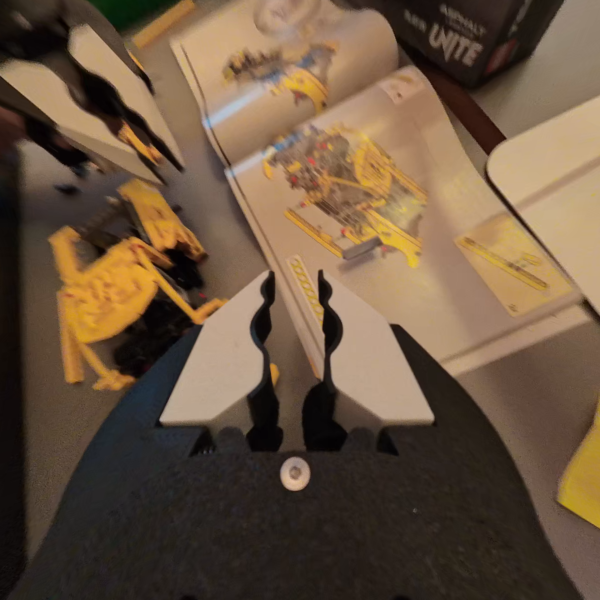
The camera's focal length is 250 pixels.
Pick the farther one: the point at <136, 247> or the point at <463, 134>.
the point at <463, 134>
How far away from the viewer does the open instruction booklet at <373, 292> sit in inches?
8.2in
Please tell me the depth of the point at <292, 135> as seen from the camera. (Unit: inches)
9.3in
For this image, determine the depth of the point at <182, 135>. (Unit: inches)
12.0in
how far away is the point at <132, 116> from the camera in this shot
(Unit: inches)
7.2in
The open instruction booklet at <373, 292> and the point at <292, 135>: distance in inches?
6.5in
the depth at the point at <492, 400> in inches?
6.9in
